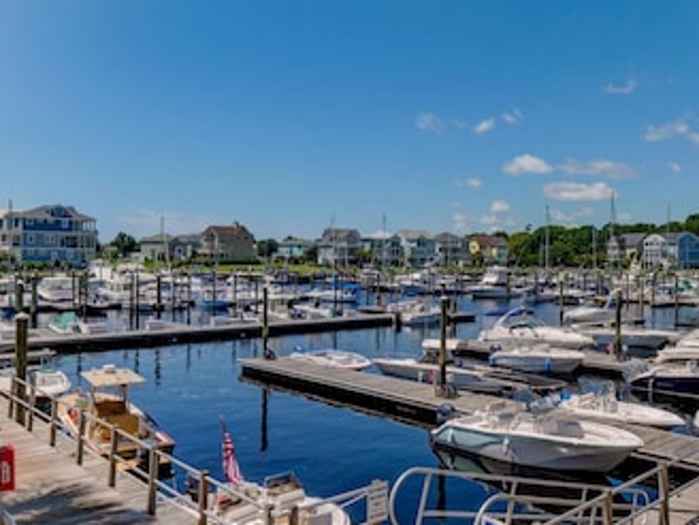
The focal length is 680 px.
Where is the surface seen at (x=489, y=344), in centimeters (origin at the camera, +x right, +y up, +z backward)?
(845, -493, -3968)

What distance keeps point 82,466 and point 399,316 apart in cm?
4705

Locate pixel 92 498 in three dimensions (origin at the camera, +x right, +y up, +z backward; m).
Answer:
(-3.92, -3.66, -10.99)

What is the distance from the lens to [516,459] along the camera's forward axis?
17.6 meters

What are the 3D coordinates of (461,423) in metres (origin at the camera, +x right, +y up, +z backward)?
(3.22, -4.56, -18.86)

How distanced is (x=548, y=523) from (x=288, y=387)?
27436mm

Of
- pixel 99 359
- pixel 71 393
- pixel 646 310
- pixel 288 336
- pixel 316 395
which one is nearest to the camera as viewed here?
pixel 71 393

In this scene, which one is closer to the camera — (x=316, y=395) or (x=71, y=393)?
(x=71, y=393)

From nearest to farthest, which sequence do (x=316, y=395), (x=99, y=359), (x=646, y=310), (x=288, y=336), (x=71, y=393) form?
(x=71, y=393)
(x=316, y=395)
(x=99, y=359)
(x=288, y=336)
(x=646, y=310)

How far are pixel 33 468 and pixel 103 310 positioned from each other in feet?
185

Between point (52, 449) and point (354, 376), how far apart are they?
18.5 metres

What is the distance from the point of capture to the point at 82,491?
1130 centimetres

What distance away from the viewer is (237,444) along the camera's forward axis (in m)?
25.0

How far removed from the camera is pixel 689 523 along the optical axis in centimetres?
897

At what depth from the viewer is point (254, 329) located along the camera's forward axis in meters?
50.8

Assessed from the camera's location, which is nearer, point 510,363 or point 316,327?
point 510,363

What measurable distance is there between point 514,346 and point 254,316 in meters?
28.8

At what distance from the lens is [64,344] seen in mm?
42724

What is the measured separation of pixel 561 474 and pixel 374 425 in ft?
33.0

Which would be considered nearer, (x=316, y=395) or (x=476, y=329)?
(x=316, y=395)

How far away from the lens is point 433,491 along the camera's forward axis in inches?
799

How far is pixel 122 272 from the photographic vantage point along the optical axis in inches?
3271

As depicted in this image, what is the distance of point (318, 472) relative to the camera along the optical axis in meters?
21.4
